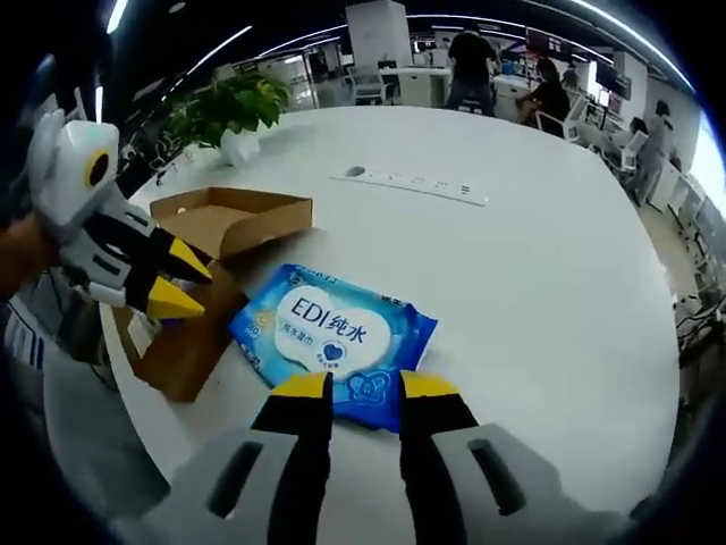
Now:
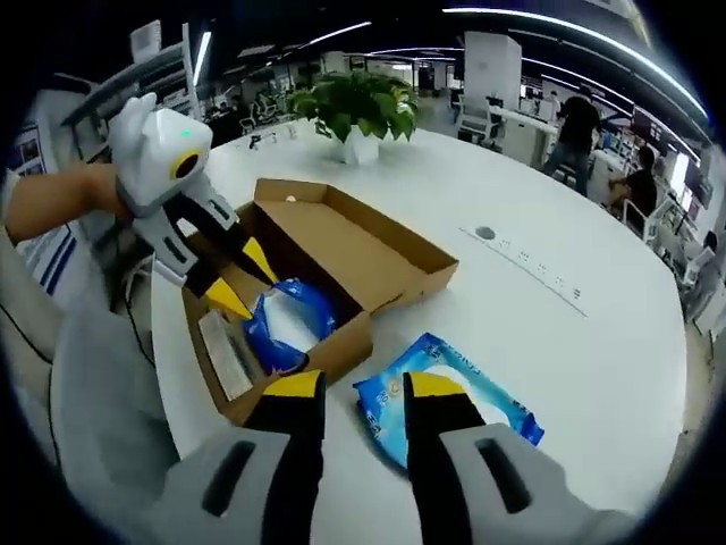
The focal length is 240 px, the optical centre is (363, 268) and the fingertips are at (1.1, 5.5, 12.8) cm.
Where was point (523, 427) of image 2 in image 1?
[408, 322]
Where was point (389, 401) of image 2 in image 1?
[260, 332]
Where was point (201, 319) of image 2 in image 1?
[129, 325]
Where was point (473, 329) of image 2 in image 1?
[341, 252]
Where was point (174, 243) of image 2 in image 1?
[103, 259]
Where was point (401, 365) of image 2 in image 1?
[263, 297]
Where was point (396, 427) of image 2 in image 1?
[272, 355]
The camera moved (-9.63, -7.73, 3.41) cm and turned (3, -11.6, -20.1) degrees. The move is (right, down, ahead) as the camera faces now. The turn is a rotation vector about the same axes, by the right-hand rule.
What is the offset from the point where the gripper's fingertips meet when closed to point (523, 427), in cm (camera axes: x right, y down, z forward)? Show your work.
In image 1: (408, 322)
Lens distortion: too large to triangulate
Depth by eye ≈ 14.7 cm
Right of the camera ≈ 14.8 cm
Down from the camera ≈ 14.7 cm
From the fingertips = (right, down, depth) − fingertips = (14.8, 14.7, 14.7) − (1.1, 5.5, 12.8) = (13.7, 9.2, 1.9) cm
Would the fingertips close on that exact spot? no
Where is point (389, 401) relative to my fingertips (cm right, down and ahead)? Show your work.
In image 1: (260, 332)
Lens distortion: too large to triangulate
Depth by eye ≈ 18.9 cm
Right of the camera ≈ 2.3 cm
Down from the camera ≈ 11.8 cm
From the fingertips = (right, down, depth) − fingertips = (2.3, 11.8, 18.9) − (1.1, 5.5, 12.8) = (1.2, 6.3, 6.1) cm
Would the fingertips close on that exact spot? no
